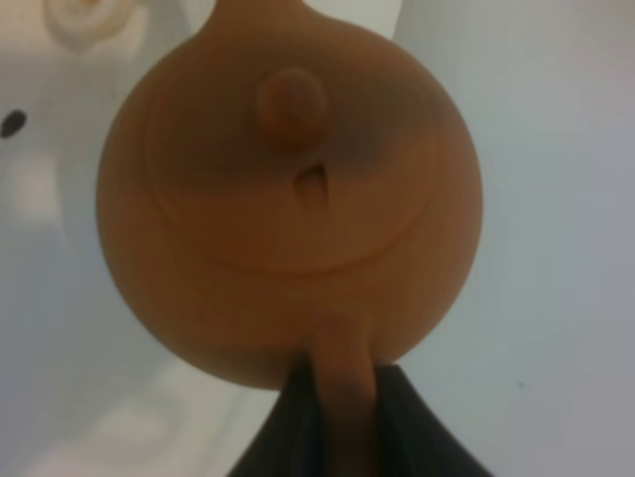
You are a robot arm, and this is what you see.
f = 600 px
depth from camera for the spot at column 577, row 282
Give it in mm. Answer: 332 mm
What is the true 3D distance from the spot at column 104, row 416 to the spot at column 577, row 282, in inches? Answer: 9.8 in
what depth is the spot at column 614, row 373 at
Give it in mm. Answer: 330 mm
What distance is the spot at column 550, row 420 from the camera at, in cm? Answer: 33.4 cm
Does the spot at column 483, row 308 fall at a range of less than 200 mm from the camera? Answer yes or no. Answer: No
